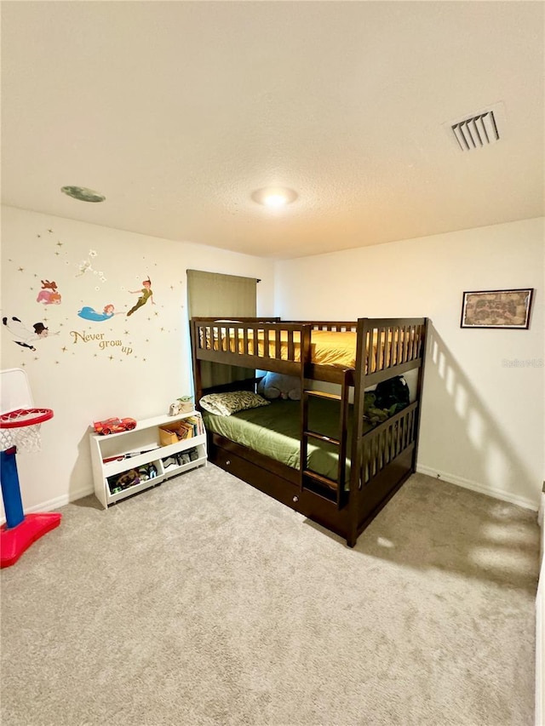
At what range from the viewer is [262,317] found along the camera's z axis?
4.00 metres

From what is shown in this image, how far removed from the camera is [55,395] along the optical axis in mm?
2381

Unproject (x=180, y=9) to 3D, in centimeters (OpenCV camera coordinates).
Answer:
(-24, -91, 75)

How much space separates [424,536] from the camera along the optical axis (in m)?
2.12

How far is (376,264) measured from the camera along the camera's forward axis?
10.2 feet

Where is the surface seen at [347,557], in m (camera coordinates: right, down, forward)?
(0.50, 1.30, 1.94)

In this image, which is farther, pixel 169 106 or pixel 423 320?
pixel 423 320

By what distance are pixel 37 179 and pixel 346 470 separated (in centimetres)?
262

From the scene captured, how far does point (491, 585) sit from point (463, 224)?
8.51 ft

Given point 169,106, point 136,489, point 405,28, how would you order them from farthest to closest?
point 136,489, point 169,106, point 405,28

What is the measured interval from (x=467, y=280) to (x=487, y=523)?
2015mm

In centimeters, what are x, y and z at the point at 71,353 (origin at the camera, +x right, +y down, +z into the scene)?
(-169, -8, 243)

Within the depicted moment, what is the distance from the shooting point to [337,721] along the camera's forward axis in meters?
1.14

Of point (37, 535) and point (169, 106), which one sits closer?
point (169, 106)

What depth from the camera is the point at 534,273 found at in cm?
229

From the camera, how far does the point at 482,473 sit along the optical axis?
2654mm

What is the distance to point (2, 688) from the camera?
1245mm

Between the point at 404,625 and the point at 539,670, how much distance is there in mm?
533

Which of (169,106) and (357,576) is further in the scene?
(357,576)

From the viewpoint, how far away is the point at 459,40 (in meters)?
0.83

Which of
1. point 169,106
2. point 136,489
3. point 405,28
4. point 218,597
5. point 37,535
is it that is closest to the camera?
point 405,28

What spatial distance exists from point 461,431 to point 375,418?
1.04 m

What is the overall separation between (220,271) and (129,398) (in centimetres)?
172
